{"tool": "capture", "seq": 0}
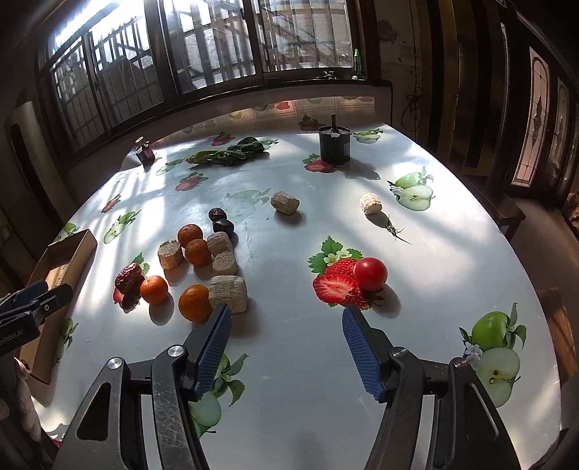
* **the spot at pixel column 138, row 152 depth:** 22.8 inches
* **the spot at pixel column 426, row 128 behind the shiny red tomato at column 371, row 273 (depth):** 33.4 inches
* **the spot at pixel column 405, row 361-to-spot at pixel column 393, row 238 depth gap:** 6.6 inches
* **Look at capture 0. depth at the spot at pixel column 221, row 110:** 42.7 inches
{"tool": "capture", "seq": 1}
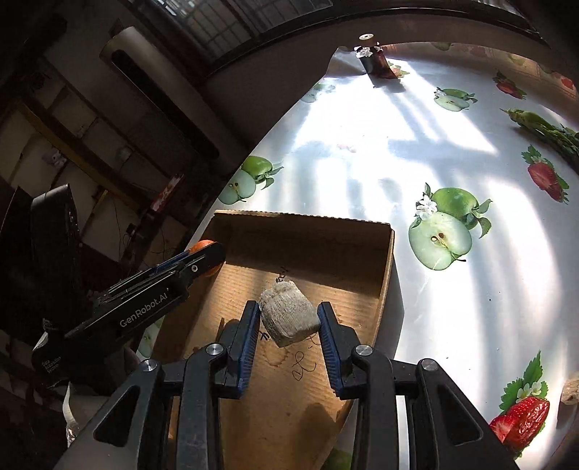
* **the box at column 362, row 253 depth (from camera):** 7.1 inches
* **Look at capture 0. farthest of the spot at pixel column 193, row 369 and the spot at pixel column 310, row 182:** the spot at pixel column 310, row 182
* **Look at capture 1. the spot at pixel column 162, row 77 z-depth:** 41.9 inches
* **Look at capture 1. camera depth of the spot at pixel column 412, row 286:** 6.0 inches
